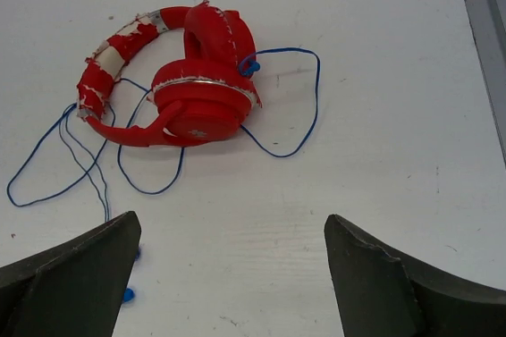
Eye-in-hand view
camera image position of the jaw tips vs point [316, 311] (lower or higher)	higher
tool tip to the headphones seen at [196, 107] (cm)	15.7
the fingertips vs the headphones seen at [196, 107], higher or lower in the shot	lower
